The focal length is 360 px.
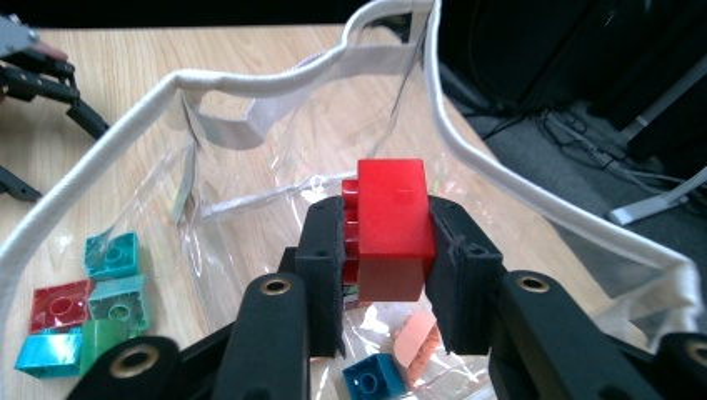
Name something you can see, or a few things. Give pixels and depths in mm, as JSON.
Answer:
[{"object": "red brick", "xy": [389, 227], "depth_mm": 95}]

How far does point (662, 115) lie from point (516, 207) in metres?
1.718

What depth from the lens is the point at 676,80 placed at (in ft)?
5.362

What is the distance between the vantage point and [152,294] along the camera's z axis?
0.916 feet

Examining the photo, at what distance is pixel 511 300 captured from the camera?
0.213 feet

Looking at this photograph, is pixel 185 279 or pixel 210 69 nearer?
pixel 185 279

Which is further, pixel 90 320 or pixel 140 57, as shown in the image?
pixel 140 57

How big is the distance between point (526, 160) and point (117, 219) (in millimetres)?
1543

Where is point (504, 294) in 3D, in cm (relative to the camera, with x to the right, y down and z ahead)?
(2.8, 1.8, 6.8)

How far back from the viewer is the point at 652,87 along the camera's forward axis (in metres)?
1.699

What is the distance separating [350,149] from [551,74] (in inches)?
53.36

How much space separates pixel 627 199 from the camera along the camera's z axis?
1.538 meters

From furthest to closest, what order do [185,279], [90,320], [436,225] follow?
1. [185,279]
2. [90,320]
3. [436,225]

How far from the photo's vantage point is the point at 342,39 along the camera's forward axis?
185 mm

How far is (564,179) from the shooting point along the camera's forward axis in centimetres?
151.8

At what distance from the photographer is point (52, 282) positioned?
0.879 feet

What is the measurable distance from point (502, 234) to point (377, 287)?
34.2 cm

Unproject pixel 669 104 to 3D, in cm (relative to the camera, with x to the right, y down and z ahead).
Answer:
(147.5, -44.7, 168.1)
